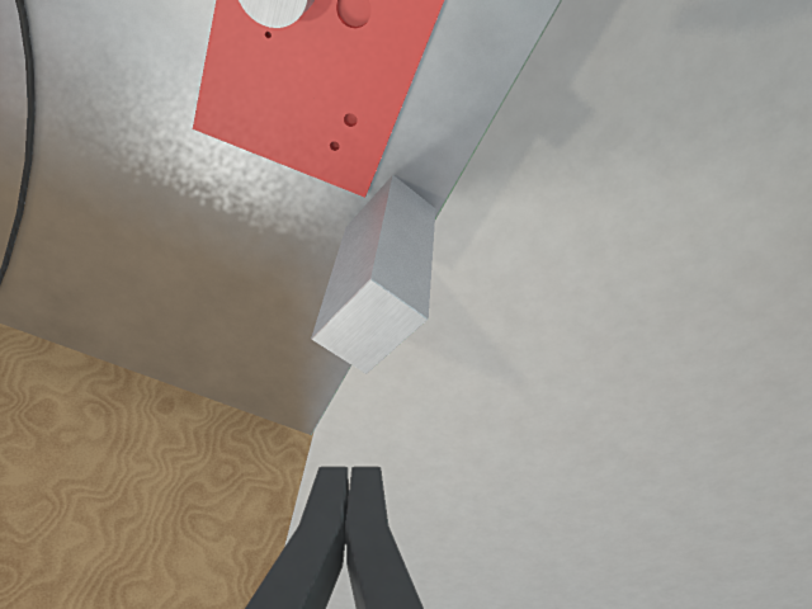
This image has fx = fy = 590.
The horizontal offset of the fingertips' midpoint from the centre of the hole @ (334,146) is 4.9 in.
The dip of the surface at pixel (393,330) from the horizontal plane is 0°.
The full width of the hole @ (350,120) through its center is 0.5 in.
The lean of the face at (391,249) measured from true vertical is 0°.
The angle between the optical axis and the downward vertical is 37°.
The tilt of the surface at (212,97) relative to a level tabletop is 0°.
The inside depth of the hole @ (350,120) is 0.3 in.
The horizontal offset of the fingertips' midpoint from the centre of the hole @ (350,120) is 3.7 in.
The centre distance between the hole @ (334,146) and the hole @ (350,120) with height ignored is 1.2 in.
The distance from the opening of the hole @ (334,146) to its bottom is 0.4 in.
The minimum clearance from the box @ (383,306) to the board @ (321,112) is 0.3 in.
